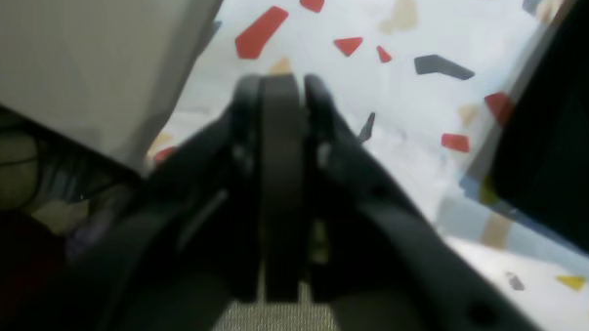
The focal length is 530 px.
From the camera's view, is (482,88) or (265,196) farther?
(482,88)

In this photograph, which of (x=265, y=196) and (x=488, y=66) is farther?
(x=488, y=66)

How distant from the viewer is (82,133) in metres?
0.20

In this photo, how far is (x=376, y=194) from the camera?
0.286 ft

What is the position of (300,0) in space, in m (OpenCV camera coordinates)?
(0.002, -0.057, 0.180)

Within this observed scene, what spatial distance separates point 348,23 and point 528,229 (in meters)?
0.09

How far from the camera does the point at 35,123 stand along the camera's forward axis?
21.2 cm

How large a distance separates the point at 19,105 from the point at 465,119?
169mm

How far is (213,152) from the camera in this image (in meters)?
0.10

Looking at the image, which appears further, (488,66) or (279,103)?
(488,66)

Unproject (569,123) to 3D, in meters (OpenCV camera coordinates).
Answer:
(0.092, -0.014, 0.180)

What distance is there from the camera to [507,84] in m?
0.18

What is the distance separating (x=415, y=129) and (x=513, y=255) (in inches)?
2.13

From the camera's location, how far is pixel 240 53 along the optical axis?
182 millimetres

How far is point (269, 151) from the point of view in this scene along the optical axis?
9.8 cm

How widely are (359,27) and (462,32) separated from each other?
0.114 feet

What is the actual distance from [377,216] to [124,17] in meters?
0.15

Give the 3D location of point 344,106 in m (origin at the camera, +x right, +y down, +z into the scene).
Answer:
(0.017, -0.021, 0.186)

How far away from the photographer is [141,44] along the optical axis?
0.20 meters

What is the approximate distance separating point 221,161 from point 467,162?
0.379 ft

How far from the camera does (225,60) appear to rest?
18.1 cm
